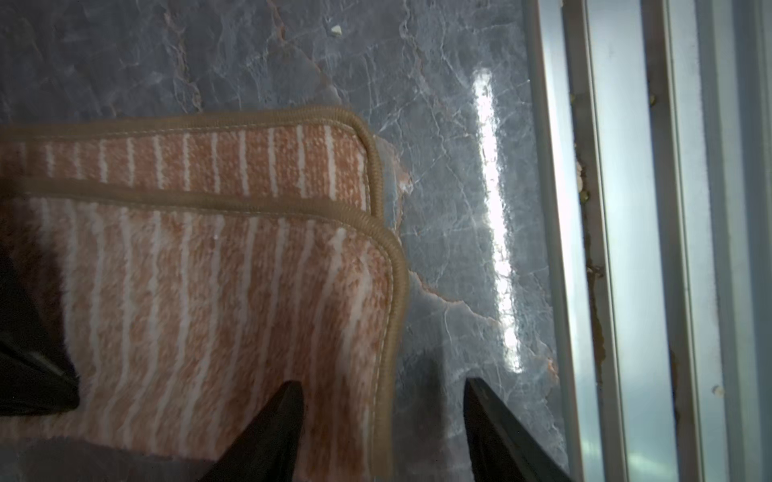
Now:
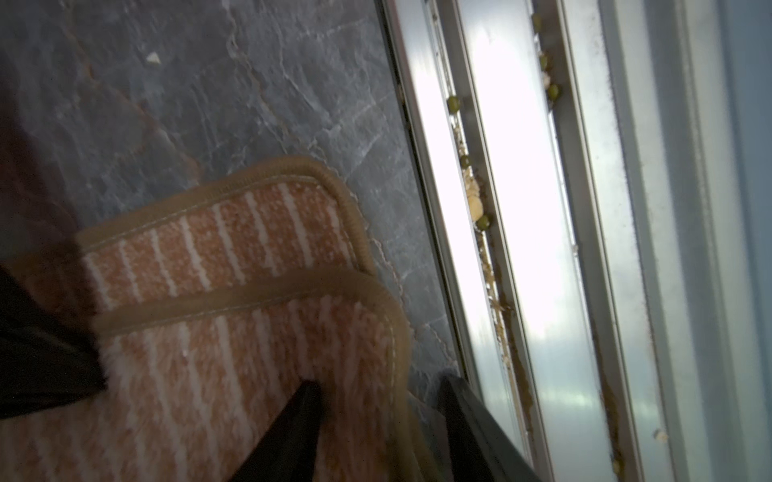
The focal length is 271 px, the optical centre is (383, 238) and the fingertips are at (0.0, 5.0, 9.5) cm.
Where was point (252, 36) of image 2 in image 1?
[421, 23]
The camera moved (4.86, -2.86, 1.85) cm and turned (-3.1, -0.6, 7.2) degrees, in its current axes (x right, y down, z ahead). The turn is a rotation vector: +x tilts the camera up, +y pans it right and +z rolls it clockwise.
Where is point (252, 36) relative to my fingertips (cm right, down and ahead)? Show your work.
Match in image 1: (421, 23)
Lens distortion: small
Corrected for the turn = (421, 23) rotated by (3.1, 0.6, -7.2) degrees = (396, -6)
Shift in x = 396 - 252 = 144 px
Pixels from centre = 396 - 383 = 13 px
Depth = (focal length × move right - pixels from centre × move ahead) / shift = (271 × 4.86 - 13 × 1.85) / 144 = (1317.06 - 24.05) / 144 = 1293.01 / 144 = 9.0 cm
Right of the camera ≈ -4.4 cm
Down from the camera ≈ -6.4 cm
From the fingertips = (right, down, depth) - fingertips = (-4.4, -6.4, 9.0) - (0.0, 5.0, 9.5) = (-4.4, -11.4, -0.5) cm
Between the fingers? no
